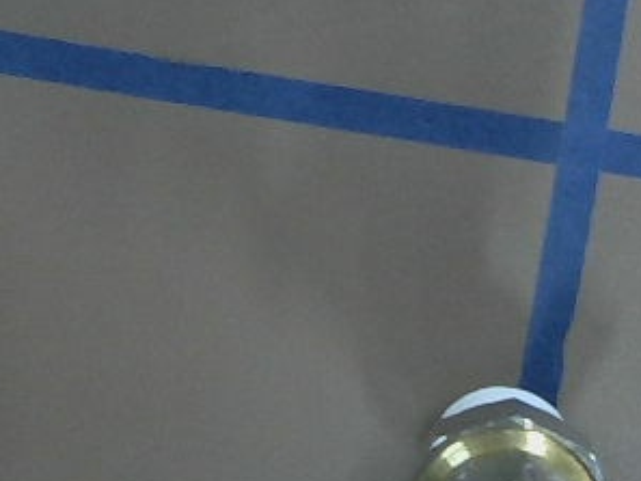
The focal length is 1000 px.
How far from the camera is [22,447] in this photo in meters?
0.258

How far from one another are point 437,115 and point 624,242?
2.06 inches

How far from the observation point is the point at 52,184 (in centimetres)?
24.4

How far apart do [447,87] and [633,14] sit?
0.045m

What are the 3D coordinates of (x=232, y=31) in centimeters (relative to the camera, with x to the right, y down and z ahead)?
(-2.0, -4.8, 23.1)

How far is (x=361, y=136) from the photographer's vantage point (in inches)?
9.07

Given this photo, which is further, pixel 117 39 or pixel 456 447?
pixel 117 39

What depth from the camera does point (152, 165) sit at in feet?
0.787

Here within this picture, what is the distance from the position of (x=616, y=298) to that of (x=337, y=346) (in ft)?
0.217

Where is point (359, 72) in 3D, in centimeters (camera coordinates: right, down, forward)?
(0.9, -3.9, 22.8)

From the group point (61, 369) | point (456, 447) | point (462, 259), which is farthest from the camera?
point (61, 369)

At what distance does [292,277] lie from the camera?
0.785 ft

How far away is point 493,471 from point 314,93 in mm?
93

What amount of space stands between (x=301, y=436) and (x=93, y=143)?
0.085 meters

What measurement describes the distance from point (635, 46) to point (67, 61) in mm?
131

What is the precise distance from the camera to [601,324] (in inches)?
9.02

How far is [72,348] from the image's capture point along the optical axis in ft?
0.823

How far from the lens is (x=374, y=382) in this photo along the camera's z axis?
241mm

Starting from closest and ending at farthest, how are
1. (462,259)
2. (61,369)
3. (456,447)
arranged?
(456,447) → (462,259) → (61,369)

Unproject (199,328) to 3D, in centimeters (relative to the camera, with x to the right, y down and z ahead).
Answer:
(-2.8, 2.1, 24.5)

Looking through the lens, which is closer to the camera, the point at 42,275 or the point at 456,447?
the point at 456,447

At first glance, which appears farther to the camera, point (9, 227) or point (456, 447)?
point (9, 227)

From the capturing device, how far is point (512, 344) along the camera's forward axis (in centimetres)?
23.3
